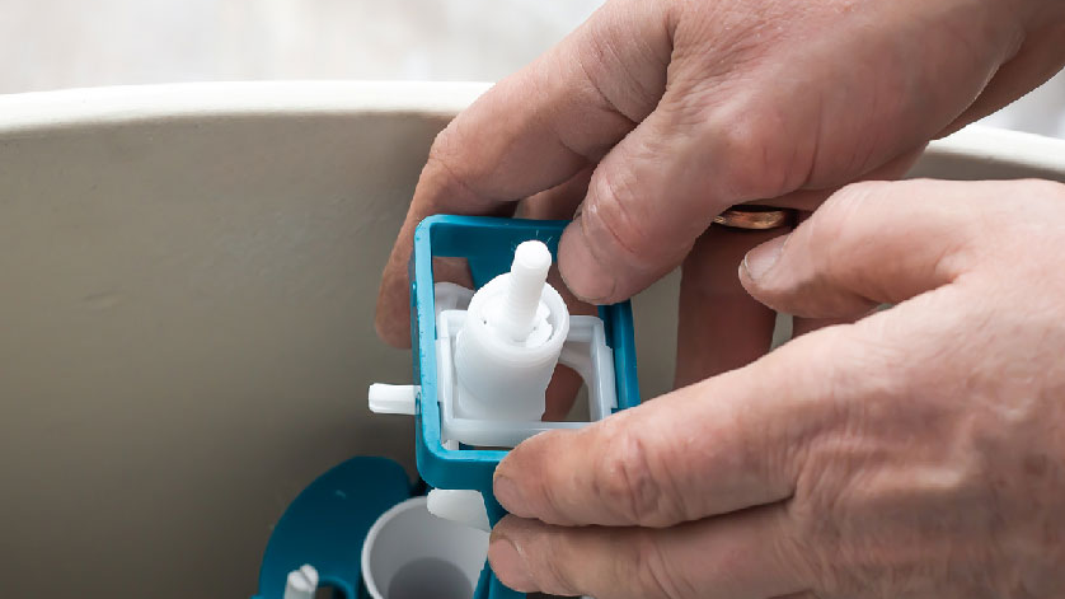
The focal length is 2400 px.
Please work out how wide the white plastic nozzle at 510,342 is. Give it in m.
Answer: 0.021
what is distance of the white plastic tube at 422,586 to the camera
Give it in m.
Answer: 0.613
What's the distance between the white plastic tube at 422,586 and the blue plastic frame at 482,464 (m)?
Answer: 0.122
